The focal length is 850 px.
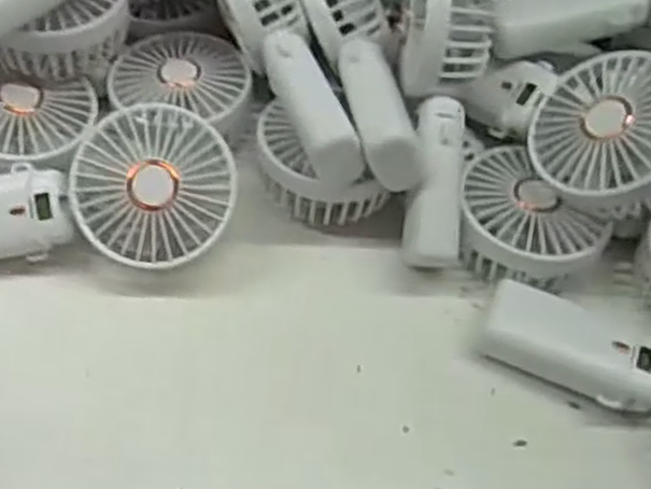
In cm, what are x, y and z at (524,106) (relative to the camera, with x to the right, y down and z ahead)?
(11.6, -8.1, 49.5)

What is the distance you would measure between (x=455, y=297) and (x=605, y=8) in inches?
7.57

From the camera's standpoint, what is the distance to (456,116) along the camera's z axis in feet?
1.54

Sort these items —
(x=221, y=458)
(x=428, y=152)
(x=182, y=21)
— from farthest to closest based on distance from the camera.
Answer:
1. (x=182, y=21)
2. (x=428, y=152)
3. (x=221, y=458)

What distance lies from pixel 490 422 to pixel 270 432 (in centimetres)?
11.5

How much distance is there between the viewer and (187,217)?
0.45m

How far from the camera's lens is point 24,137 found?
47.1 cm

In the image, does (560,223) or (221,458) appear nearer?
(221,458)

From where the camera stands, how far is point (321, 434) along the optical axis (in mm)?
430

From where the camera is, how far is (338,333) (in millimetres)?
463

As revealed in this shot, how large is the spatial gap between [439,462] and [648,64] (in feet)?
0.77

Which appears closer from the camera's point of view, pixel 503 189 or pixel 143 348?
pixel 143 348

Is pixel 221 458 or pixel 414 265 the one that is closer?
pixel 221 458

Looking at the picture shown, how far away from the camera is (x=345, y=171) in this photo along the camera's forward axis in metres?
0.46

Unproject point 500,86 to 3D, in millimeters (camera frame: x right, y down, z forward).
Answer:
(105, -95, 507)

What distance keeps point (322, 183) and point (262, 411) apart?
0.414 feet

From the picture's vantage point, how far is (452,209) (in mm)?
466

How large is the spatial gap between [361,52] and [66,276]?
207 millimetres

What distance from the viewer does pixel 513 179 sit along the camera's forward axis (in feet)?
1.65

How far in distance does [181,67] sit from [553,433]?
29.8cm

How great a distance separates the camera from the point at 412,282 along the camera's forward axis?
1.615 ft

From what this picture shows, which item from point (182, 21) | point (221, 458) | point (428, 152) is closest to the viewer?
point (221, 458)

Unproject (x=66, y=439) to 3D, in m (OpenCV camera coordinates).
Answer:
(-0.126, 0.094, 0.410)
